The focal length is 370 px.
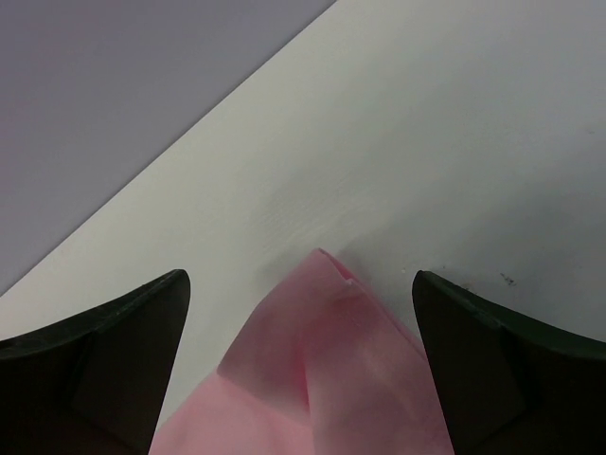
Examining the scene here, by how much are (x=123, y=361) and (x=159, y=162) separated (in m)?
0.172

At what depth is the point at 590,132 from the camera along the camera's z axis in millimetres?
148

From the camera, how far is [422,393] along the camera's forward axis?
156mm

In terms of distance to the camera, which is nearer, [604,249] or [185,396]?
[604,249]

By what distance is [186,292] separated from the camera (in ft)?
0.485

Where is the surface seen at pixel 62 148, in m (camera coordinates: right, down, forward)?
(-0.133, -0.043, 0.205)

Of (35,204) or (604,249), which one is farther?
(35,204)

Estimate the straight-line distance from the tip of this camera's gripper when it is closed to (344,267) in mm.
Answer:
38

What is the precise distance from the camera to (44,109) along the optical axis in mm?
180

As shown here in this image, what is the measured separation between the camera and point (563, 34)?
158 millimetres

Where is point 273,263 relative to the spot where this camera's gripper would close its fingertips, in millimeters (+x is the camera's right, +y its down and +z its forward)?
(-12, 1, 47)

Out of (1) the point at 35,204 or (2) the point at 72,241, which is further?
(2) the point at 72,241

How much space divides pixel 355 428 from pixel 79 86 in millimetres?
204

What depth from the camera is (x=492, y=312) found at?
95 millimetres

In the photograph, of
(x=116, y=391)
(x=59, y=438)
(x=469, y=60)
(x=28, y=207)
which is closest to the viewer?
(x=59, y=438)

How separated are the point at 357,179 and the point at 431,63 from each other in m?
0.067

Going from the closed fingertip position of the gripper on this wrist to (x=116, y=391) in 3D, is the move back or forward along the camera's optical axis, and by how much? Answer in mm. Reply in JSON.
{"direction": "back", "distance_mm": 56}

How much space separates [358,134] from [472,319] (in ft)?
0.391

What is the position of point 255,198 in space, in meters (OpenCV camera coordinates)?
(-0.026, -0.015, 0.208)

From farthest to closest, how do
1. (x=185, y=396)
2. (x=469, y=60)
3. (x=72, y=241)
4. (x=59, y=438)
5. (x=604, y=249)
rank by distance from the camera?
(x=72, y=241), (x=185, y=396), (x=469, y=60), (x=604, y=249), (x=59, y=438)

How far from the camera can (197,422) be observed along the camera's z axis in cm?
19.6

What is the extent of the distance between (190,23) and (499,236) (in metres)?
0.172

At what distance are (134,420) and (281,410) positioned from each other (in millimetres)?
88

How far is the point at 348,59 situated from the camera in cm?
19.9

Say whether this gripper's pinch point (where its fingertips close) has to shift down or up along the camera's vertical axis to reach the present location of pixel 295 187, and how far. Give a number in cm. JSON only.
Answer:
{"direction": "up", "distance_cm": 3.9}

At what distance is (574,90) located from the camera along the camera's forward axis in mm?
153

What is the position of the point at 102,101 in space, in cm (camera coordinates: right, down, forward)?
(-10.3, -6.5, 19.2)
